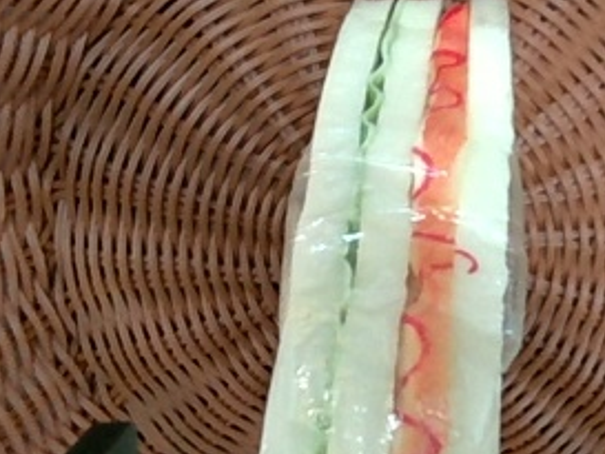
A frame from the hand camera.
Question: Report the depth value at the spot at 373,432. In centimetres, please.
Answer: 17.6 cm

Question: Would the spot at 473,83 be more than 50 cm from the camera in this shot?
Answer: nope

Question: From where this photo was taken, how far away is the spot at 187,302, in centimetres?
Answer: 29.2 cm

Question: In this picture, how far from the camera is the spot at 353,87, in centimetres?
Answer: 22.6 cm

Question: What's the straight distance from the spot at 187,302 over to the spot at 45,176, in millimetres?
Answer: 60 mm

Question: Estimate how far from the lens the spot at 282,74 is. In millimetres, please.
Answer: 271 mm

